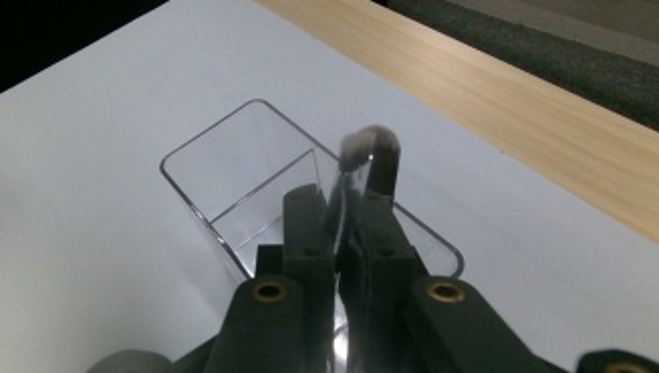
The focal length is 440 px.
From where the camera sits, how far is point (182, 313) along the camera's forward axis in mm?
259

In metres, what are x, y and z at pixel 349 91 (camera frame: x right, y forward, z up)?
(0.016, 0.360, 0.077)

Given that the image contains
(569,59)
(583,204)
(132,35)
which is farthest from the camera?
(569,59)

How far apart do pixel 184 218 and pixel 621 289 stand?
0.265 meters

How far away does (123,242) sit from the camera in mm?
293

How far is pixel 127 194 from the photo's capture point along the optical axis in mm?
319

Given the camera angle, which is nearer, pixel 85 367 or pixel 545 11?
pixel 85 367

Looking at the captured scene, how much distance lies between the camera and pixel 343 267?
8.8 cm

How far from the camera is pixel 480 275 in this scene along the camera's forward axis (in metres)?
0.256

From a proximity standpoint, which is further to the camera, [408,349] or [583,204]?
[583,204]

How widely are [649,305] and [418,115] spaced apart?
7.10 inches

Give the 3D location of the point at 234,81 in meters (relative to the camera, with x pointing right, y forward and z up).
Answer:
(-0.085, 0.385, 0.093)

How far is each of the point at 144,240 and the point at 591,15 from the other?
5.153ft

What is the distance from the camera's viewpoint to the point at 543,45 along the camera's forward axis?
55.18 inches

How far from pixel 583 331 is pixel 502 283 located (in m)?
0.043

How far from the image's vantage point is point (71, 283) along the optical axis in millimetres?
277

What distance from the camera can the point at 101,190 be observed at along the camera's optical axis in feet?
1.064

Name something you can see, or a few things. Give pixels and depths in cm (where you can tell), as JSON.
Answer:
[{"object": "make-up brush", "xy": [377, 160], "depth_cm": 15.5}, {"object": "clear plastic organiser", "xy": [238, 166]}]
